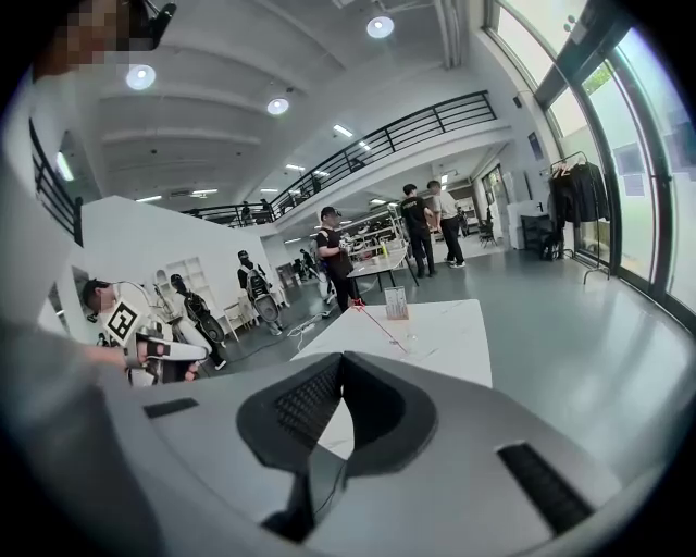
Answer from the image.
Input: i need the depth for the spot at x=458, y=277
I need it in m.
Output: 2.65m.
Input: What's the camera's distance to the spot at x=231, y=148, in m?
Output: 4.10m.
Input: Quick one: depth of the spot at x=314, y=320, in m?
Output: 2.82m.
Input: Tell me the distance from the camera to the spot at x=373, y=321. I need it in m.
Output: 0.78m.
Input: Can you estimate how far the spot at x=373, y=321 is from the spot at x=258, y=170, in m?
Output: 6.80m.
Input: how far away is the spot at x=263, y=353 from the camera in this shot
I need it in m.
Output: 2.23m.
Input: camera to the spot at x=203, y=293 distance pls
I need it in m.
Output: 2.76m.
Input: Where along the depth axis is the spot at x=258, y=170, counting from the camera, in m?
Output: 5.05m.
